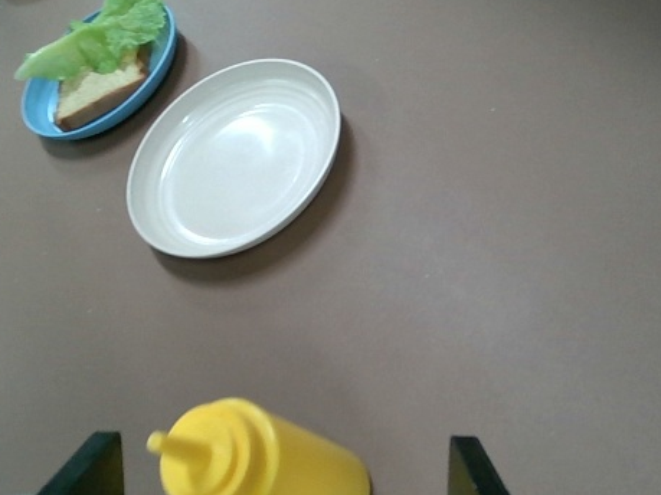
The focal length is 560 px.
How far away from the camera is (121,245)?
49.2cm

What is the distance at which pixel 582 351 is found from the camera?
1.036 feet

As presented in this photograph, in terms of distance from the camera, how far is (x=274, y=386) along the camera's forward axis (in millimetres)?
375

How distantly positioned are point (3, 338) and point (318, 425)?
316mm

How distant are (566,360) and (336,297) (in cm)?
15.3

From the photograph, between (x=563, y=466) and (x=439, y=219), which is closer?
(x=563, y=466)

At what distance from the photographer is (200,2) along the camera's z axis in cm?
63.2

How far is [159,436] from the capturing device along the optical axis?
7.21 inches

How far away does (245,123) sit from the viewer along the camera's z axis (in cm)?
49.7

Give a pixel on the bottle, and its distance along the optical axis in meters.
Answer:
[261, 466], 0.205 meters

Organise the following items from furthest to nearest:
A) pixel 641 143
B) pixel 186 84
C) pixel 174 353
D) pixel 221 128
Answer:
pixel 186 84 → pixel 221 128 → pixel 174 353 → pixel 641 143

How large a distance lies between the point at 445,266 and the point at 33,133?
50.9 cm

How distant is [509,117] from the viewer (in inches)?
16.08

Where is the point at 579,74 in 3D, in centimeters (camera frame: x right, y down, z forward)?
(18.1, -12.7, 40.4)

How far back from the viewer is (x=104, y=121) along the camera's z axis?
1.791 ft

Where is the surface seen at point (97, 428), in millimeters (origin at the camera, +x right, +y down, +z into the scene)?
(-173, 134, 410)

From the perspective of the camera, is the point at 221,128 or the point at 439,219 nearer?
the point at 439,219

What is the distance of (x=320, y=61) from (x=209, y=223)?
0.605ft
